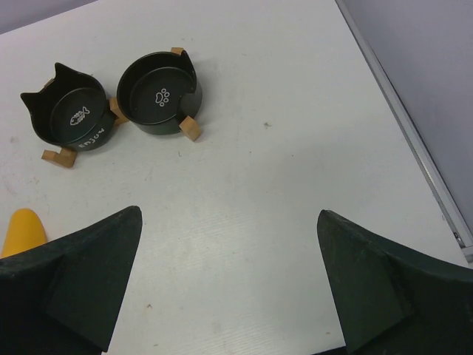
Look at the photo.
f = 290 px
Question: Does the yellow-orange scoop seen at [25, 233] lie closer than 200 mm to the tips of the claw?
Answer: No

